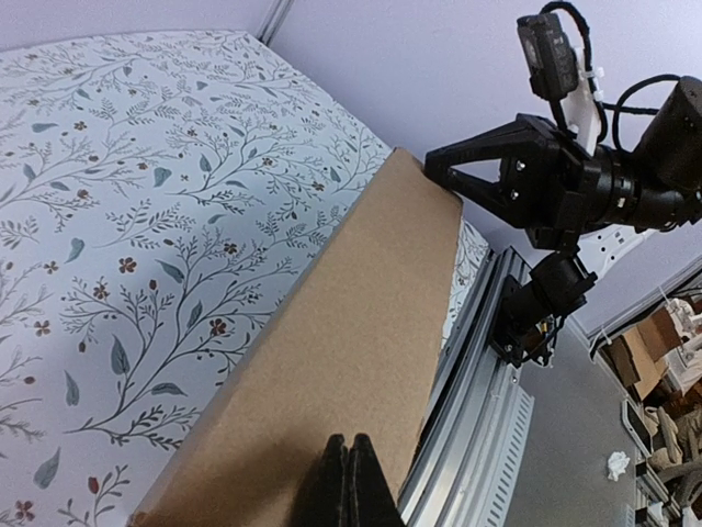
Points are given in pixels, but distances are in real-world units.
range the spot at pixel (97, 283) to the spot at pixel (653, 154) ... 42.3 cm
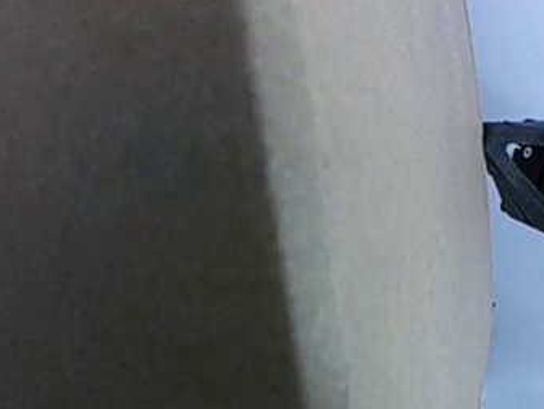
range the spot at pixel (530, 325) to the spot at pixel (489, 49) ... 38.3 cm
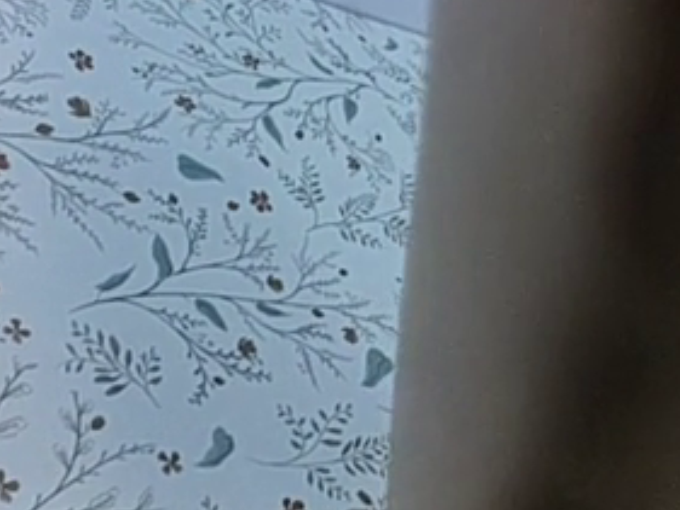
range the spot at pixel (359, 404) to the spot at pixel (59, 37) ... 28.7 cm
